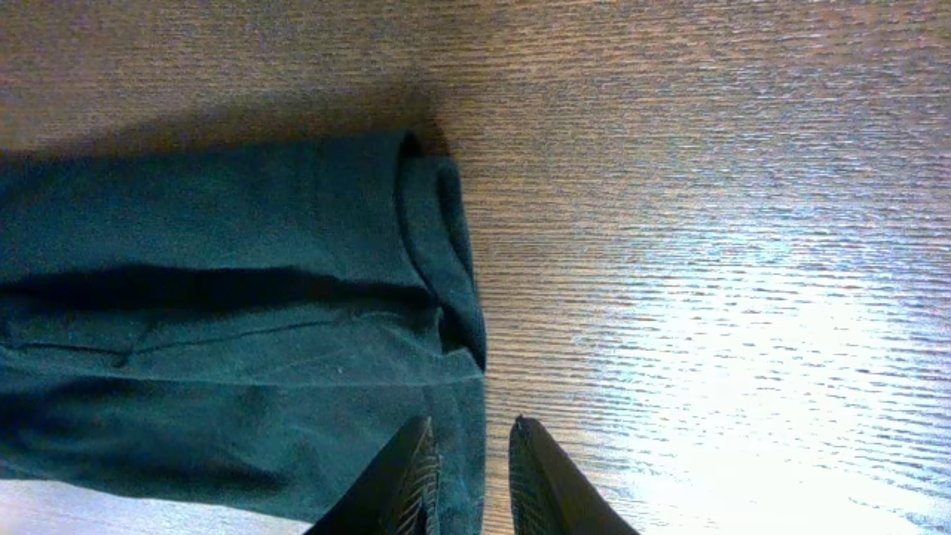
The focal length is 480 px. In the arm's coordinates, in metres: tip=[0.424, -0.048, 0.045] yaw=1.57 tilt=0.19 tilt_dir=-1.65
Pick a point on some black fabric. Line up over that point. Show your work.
Black fabric: at (242, 317)
Going straight down, the gripper lands at: (505, 313)
Offset right in the picture ≈ -0.080 m
Offset up in the picture ≈ -0.004 m
Picture right, in the arm's axes = (cos(yaw), sin(yaw)) = (cos(1.57), sin(1.57)) = (0.001, 1.000)
Picture up, in the arm's axes = (-sin(yaw), cos(yaw)) = (-1.000, 0.001)
Move = offset right · picture right + offset up · picture up = -0.080 · (0.001, 1.000) + (-0.004) · (-1.000, 0.001) = (0.004, -0.080) m
Goal = tip + move = (0.424, -0.048) + (0.004, -0.080) = (0.428, -0.128) m
Distance to move = √(0.004² + (-0.080)²) = 0.080 m
Lined up before moving (within 0.02 m)? 0.080 ≥ 0.02, so no
